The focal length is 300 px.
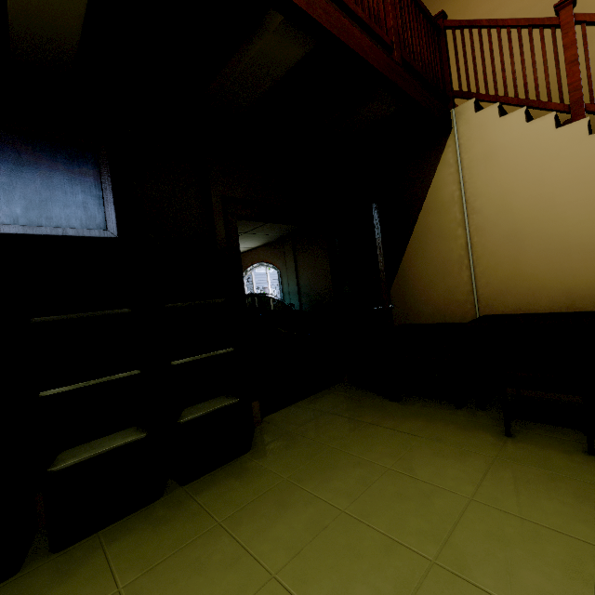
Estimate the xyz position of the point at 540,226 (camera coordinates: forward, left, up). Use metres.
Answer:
(2.72, -2.22, 0.65)

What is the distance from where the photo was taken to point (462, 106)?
3.09 metres

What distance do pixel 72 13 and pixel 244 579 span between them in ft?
9.48

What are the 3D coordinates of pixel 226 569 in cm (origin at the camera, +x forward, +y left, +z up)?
(139, 33, -127)

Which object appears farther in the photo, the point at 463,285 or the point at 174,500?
the point at 463,285

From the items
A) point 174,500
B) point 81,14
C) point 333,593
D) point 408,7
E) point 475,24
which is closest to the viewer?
point 333,593

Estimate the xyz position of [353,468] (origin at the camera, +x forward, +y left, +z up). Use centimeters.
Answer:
(206, -39, -118)

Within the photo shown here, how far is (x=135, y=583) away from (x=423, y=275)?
3495 millimetres

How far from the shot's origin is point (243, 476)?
212cm

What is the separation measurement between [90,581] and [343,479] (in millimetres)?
1403

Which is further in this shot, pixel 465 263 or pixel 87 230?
pixel 465 263

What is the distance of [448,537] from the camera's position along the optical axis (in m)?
1.42

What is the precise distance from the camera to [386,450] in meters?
2.23

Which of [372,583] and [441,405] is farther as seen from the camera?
[441,405]

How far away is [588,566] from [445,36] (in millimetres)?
4420

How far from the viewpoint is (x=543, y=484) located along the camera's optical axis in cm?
169

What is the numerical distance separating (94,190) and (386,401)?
3234 millimetres

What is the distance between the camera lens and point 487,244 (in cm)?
303

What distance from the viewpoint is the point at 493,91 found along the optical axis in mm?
4113

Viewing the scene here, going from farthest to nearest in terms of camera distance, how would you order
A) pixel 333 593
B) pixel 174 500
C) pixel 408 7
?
pixel 408 7 → pixel 174 500 → pixel 333 593

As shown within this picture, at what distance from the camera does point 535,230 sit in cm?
275

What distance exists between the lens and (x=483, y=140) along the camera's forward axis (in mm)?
2979

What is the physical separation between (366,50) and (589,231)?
2322 millimetres
